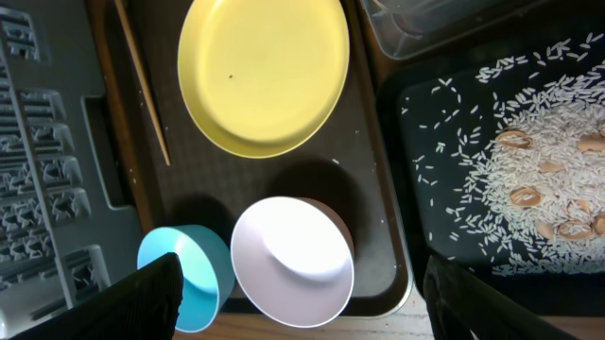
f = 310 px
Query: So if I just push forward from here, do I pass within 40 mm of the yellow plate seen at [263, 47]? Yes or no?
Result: No
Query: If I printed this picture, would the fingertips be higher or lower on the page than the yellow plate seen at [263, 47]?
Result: Lower
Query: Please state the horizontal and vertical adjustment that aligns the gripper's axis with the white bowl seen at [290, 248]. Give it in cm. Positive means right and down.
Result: (-1.0, 13.5)
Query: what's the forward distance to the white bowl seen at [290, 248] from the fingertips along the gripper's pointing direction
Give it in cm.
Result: 18.1
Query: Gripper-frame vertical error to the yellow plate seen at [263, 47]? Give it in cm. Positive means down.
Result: -5.4
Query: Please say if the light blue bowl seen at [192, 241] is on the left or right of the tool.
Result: left
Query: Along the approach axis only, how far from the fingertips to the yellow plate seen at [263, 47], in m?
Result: 0.250
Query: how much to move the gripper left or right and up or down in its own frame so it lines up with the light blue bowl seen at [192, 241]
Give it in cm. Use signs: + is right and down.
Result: (-11.0, 12.6)
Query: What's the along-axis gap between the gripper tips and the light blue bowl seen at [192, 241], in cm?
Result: 18.0
